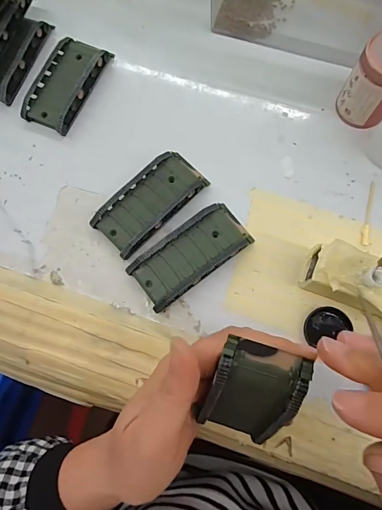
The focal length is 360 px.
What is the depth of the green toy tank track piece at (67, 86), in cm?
33.7
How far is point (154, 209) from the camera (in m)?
0.296
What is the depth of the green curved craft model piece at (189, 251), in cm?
29.3
